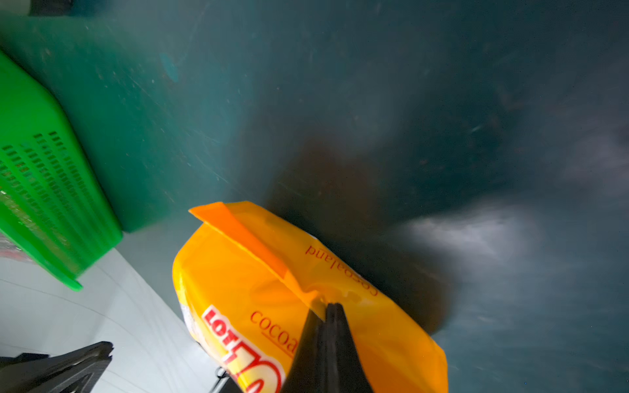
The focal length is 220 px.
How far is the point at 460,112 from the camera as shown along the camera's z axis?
0.226ft

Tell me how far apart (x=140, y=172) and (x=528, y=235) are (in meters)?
0.306

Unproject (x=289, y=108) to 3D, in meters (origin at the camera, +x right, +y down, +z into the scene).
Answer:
(-0.012, -0.036, 0.100)

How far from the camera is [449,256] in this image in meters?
0.094

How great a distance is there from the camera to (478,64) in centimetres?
6.1

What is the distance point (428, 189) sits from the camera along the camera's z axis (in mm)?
85

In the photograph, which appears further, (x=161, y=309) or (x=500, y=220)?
(x=161, y=309)

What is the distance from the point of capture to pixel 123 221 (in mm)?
386

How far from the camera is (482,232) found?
0.083 m

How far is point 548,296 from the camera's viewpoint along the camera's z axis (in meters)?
0.082

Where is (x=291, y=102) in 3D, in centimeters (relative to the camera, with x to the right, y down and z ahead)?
(-1.1, -3.8, 9.8)

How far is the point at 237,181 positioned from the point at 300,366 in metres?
0.111

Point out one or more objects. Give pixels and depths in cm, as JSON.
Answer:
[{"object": "yellow-orange candy bag", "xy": [255, 290], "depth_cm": 9.3}]

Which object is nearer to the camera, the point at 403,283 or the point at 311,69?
the point at 311,69

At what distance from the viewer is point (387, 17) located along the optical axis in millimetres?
67

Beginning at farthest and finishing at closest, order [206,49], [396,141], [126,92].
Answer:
1. [126,92]
2. [206,49]
3. [396,141]

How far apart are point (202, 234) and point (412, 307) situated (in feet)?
0.380

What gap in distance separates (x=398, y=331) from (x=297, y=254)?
0.052 meters
